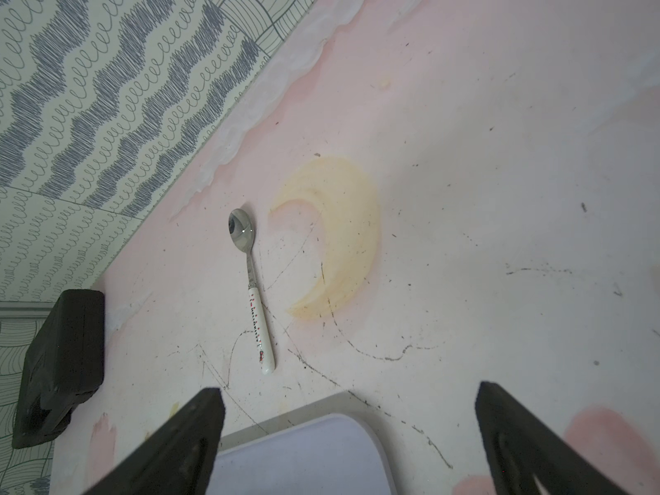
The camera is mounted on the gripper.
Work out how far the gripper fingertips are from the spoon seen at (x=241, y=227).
About 26.5 centimetres from the spoon seen at (x=241, y=227).
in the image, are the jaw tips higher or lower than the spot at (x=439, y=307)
The jaw tips are lower in the image.
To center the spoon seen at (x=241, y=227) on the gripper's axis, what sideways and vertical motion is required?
It's 12.4 centimetres left and 4.1 centimetres down in the gripper's frame.
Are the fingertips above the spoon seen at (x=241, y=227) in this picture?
No.
